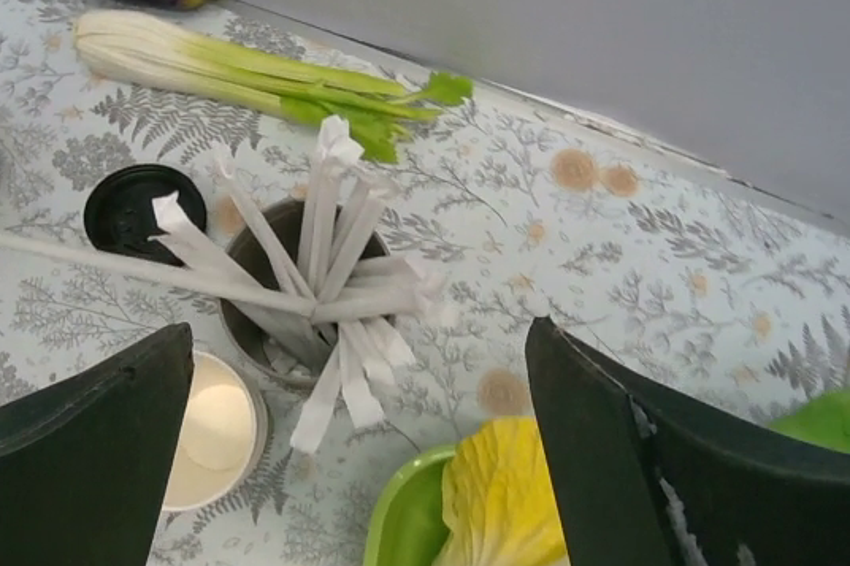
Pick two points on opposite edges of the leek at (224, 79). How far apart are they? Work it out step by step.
Physical span ≈ 31.0 cm
Opposite edges: (78, 50), (429, 120)
Apparent span = √((429 − 78)² + (120 − 50)²) = 358 px
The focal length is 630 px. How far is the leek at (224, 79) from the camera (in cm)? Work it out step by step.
Depth = focal length × physical span ÷ apparent span = 630 × 31.0 ÷ 358 = 54.6 cm
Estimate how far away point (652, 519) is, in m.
0.085
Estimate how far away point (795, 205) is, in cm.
53.2
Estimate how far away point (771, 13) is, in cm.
39.0
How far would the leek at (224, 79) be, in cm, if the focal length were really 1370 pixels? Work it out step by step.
Depth = focal length × physical span ÷ apparent span = 1370 × 31.0 ÷ 358 = 118.6 cm
